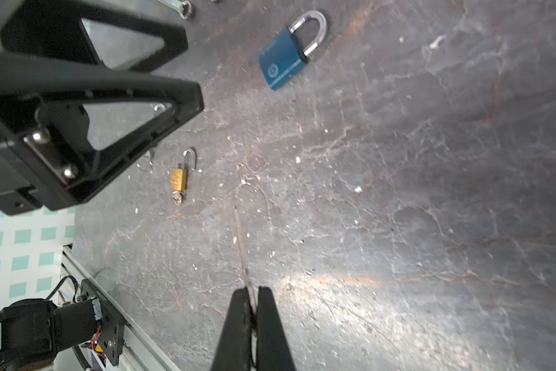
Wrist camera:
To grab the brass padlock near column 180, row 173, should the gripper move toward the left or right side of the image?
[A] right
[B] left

[B] left

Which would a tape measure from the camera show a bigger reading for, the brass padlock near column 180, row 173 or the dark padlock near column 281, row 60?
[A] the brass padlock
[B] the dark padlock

[A] the brass padlock

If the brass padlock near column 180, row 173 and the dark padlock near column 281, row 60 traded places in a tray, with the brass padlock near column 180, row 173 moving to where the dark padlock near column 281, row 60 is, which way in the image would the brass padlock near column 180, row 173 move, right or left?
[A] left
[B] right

[B] right

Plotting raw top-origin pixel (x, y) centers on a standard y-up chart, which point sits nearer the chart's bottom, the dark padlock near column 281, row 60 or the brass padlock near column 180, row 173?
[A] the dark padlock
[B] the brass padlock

[A] the dark padlock

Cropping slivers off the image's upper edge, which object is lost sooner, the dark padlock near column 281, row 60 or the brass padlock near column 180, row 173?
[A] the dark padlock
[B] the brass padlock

[A] the dark padlock

